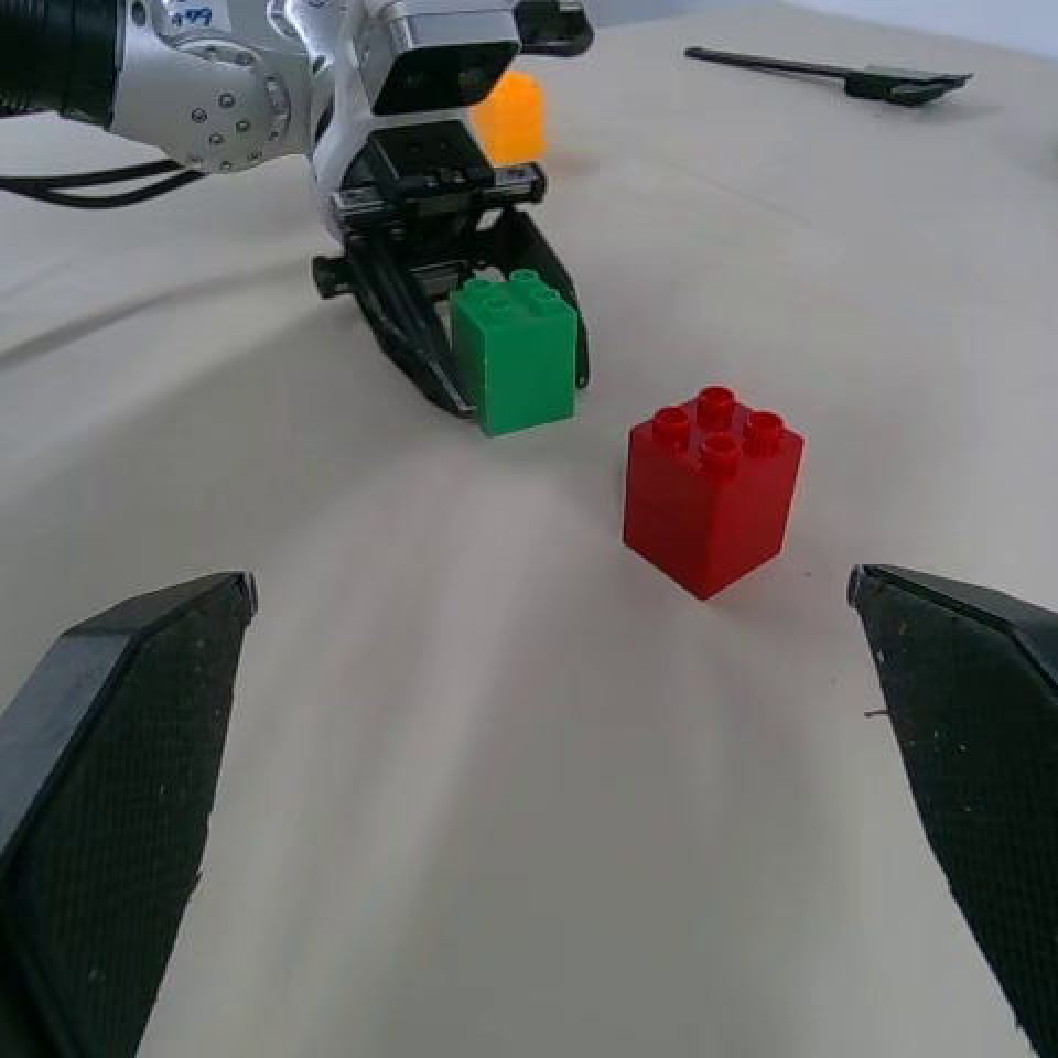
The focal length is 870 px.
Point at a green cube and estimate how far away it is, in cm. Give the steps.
Position in the image: (512, 329)
Opposite edges: (459, 362), (576, 338)
Apparent size = sqrt((576 - 459)^2 + (362 - 338)^2) = 119 px
Physical size ≈ 3.8 cm
Depth = focal length * physical size / apparent size = 870 * 3.8 / 119 = 27.8 cm
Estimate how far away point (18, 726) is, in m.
0.065
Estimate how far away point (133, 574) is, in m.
0.237
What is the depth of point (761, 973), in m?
0.148
